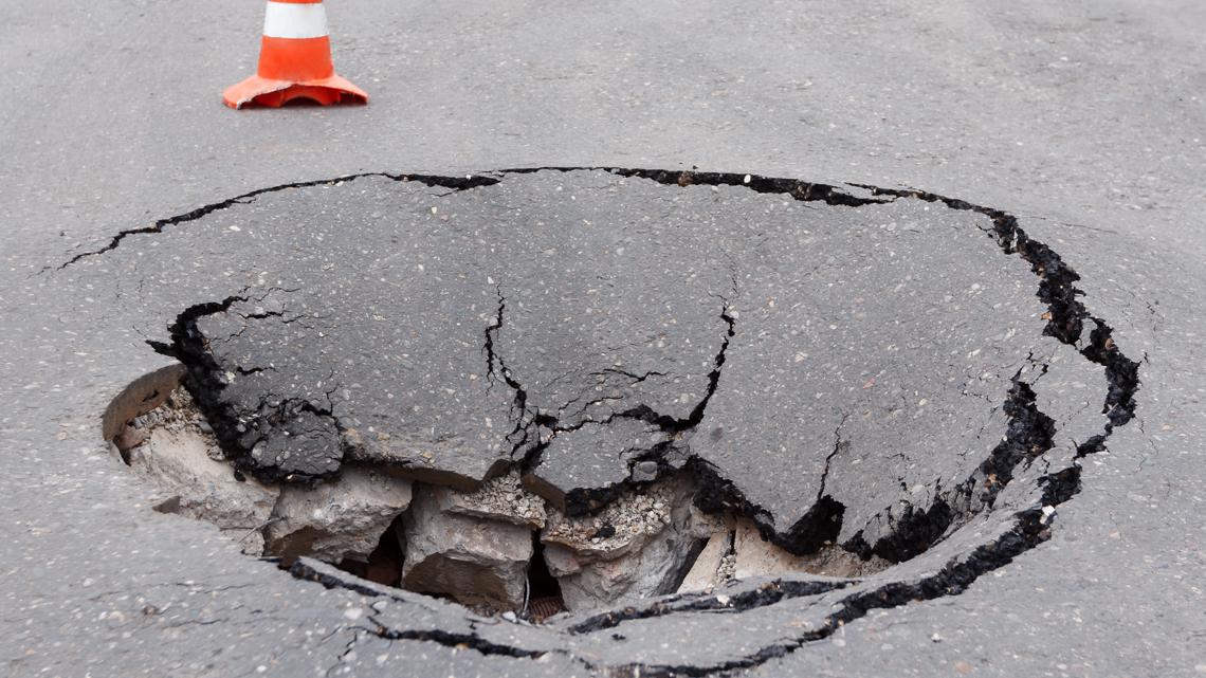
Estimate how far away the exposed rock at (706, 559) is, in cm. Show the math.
Endpoints: (728, 530), (689, 592)
True size ~ 26.2 cm
Size in pixels = sqrt((728 - 689)**2 + (592 - 530)**2) = 73 px
Focal length ~ 1030 px
Distance = focal length * true size / size in pixels = 1030 * 26.2 / 73 = 369.7 cm
